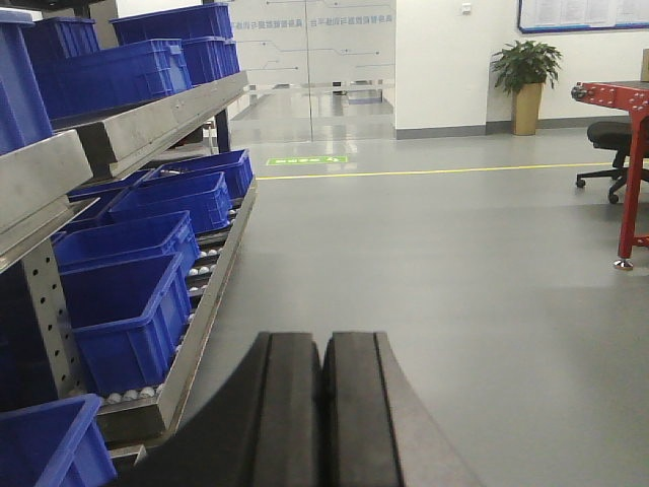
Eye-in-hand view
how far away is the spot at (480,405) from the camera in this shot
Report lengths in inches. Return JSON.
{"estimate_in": 58.5}
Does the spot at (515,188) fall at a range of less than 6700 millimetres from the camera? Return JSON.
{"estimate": true}
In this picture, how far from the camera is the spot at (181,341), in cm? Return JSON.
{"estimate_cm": 121.9}
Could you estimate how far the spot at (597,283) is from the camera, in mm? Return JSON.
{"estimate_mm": 2140}
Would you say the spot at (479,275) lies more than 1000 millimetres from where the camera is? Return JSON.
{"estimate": true}
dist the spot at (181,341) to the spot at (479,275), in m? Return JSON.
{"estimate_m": 1.504}
